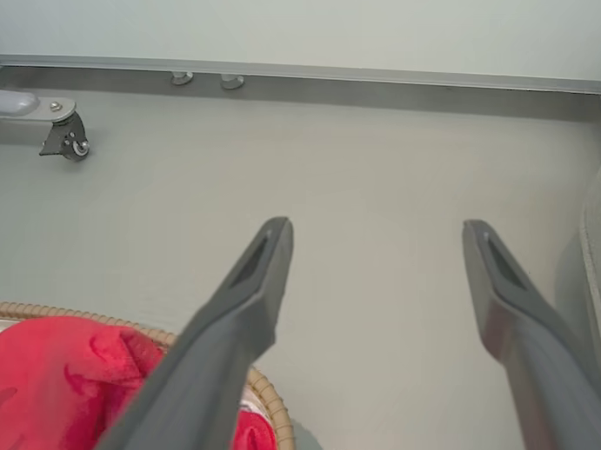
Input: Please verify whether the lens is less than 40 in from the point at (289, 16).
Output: Yes
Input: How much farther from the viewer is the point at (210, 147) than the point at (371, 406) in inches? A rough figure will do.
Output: About 10 in
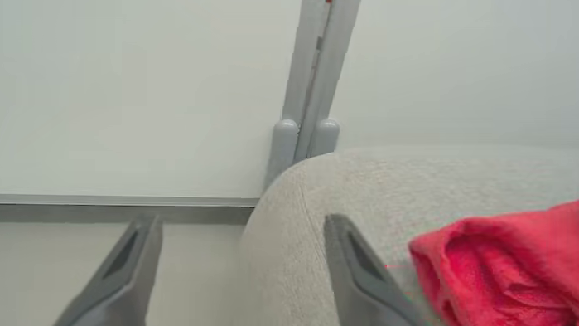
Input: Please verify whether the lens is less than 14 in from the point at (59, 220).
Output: No
